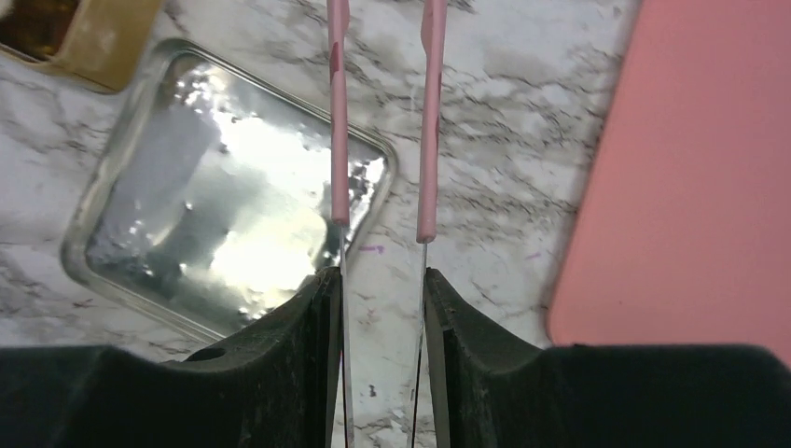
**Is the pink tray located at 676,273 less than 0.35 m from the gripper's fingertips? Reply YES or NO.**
YES

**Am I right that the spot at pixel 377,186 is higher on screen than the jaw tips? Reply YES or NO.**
YES

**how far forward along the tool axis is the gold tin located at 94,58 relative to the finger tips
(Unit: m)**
0.154 m

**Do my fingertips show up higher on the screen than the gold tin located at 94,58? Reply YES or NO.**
NO

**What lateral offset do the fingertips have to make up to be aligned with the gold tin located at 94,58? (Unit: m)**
left 0.179 m

